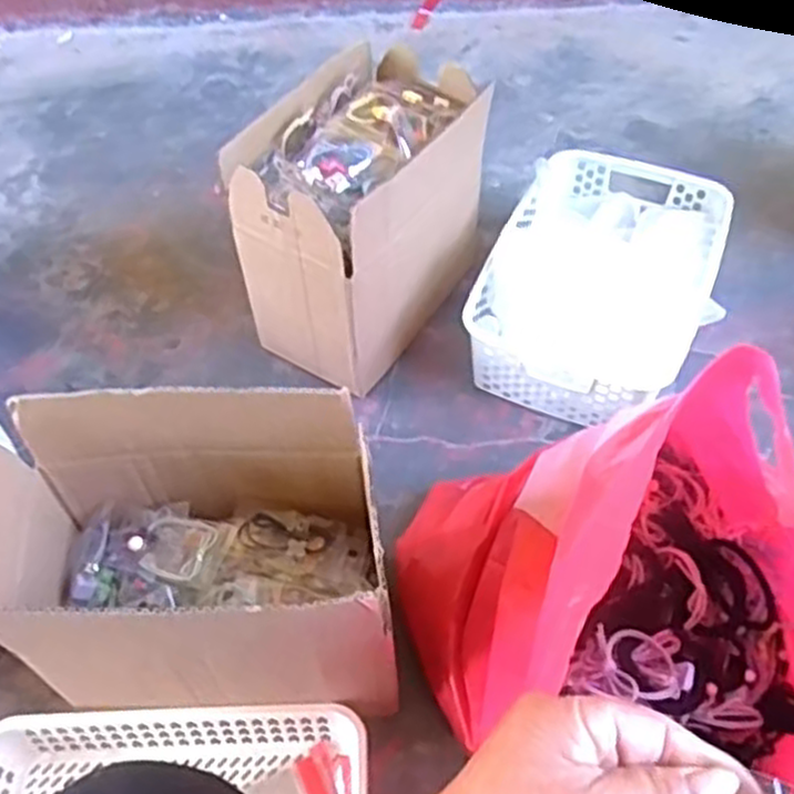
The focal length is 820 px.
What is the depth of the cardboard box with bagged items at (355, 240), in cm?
79.0
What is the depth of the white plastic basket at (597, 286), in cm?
81.2
